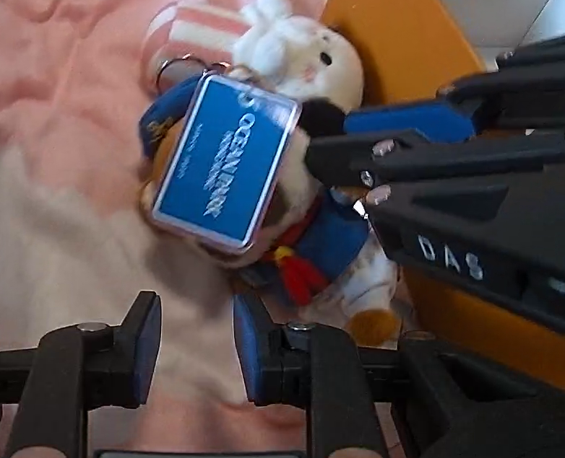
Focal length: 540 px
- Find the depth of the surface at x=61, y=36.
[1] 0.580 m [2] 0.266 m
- [2] 0.266 m
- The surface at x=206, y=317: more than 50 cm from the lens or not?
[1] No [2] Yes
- [1] No
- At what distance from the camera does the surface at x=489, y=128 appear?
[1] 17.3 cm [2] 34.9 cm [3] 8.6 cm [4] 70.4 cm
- [1] 17.3 cm
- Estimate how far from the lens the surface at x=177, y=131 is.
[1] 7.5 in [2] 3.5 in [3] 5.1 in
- [1] 7.5 in
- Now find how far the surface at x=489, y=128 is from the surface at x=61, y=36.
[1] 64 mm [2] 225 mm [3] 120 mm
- [2] 225 mm
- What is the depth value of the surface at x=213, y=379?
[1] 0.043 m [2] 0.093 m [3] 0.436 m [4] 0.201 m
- [4] 0.201 m
